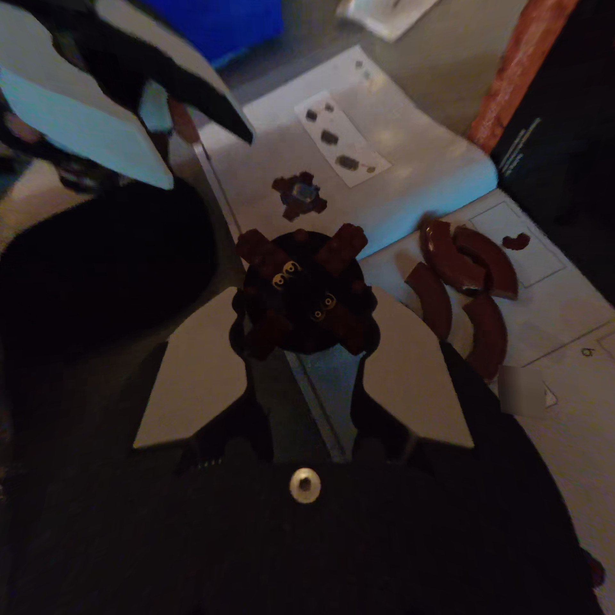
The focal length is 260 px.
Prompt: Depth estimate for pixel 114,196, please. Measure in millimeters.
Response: Roughly 214 mm.

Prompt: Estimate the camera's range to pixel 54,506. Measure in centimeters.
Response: About 5.0 cm.

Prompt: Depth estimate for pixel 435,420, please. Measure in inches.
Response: It's about 2.5 in away.

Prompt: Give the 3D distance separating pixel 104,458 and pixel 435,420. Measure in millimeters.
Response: My estimate is 77 mm.

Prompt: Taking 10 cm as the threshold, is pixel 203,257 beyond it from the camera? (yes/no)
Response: Yes

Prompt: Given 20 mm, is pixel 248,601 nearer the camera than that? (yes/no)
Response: No

